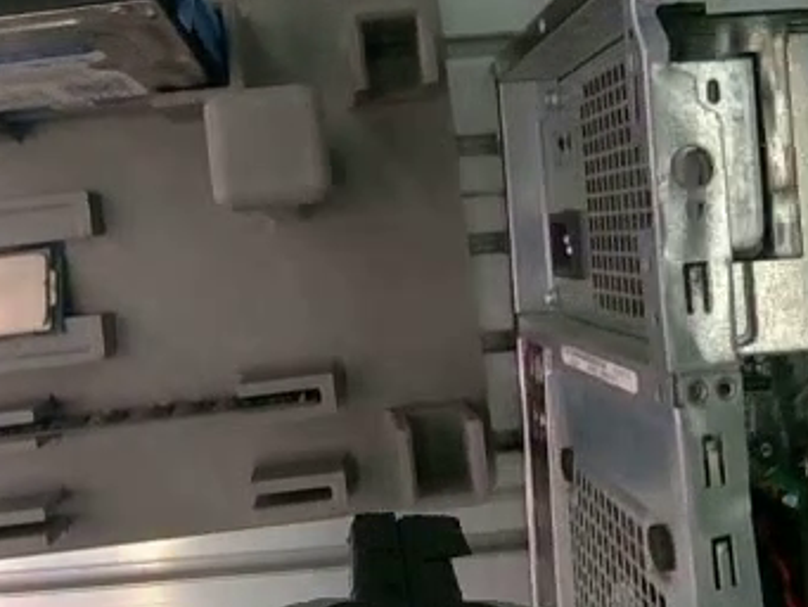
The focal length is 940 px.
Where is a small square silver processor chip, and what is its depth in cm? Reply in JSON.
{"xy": [10, 285], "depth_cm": 35.7}
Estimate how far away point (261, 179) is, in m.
0.232
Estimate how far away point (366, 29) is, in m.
0.342
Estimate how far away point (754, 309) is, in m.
0.220
